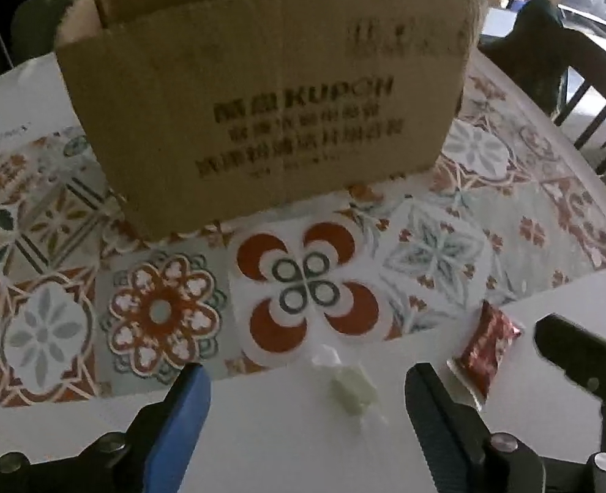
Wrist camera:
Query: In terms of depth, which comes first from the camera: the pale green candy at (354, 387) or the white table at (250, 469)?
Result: white table
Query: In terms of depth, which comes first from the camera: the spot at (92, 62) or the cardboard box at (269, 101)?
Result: spot at (92, 62)
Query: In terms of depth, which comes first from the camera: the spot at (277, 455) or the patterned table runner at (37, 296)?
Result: spot at (277, 455)
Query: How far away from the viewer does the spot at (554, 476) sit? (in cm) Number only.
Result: 5.7
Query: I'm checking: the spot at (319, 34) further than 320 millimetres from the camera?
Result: no
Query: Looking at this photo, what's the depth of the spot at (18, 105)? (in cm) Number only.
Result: 37.6
